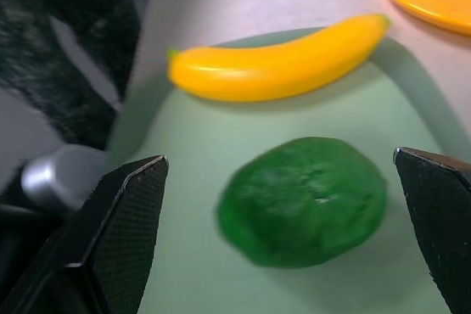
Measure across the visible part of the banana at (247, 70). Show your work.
Physical span ≈ 12.7 cm
Edges: (177, 84), (376, 46)
Span in the image = √((376 − 177)² + (84 − 46)²) = 203 px
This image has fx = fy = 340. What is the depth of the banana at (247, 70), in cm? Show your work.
Depth = focal length × physical span / span in the image = 340 × 12.7 / 203 = 21.3 cm
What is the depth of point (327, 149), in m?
0.138
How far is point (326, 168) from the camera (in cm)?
13.1
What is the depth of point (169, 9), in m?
0.325
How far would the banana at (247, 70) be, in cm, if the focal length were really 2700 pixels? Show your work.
Depth = focal length × physical span / span in the image = 2700 × 12.7 / 203 = 168.9 cm
